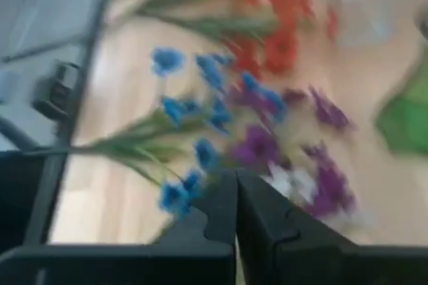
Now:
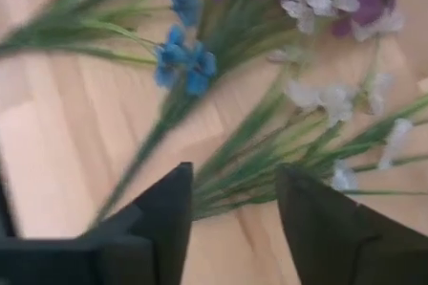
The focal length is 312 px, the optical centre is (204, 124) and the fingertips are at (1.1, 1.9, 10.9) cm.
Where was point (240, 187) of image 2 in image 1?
out of view
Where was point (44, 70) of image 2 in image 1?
[105, 171]
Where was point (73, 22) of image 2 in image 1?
[132, 145]
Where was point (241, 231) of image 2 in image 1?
out of view
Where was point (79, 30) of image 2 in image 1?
[134, 151]
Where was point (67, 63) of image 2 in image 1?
[119, 173]
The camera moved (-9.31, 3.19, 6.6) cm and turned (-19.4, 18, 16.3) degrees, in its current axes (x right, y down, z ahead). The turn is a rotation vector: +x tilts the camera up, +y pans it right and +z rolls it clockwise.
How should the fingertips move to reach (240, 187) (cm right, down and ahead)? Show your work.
In image 1: out of view, so can't triangulate
Depth by eye ~ 23.1 cm
Right of the camera = (x - centre x) * depth / focal length = (240 - 204) * 23.1 / 312 = 2.7 cm
Down from the camera = (y - centre y) * depth / focal length = (187 - 124) * 23.1 / 312 = 4.7 cm
From the fingertips = (right, down, depth) - fingertips = (2.7, 4.7, 23.1) - (1.1, 1.9, 10.9) = (1.6, 2.8, 12.2) cm
Between the fingers? no
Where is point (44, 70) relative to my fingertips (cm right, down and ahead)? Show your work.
In image 1: (105, 171)
Lens distortion: small
With the camera's turn undone = (105, 171) rotated by (19.4, -18, -16.3) degrees = (-12, 110)
Shift in x = -12 - 44 = -56 px
Pixels from centre = -12 - 204 = -216 px
Depth = (focal length * move right - pixels from centre * move ahead) / shift = (312 * (-9.31) - (-216) * 6.6) / (-56) = (-2904.72 - (-1425.6)) / (-56) = -1479.12 / (-56) = 26.4 cm
Right of the camera ~ -13.7 cm
Down from the camera ~ -4.6 cm
From the fingertips = (right, down, depth) - fingertips = (-13.7, -4.6, 26.4) - (1.1, 1.9, 10.9) = (-14.8, -6.5, 15.5) cm
Between the fingers? no
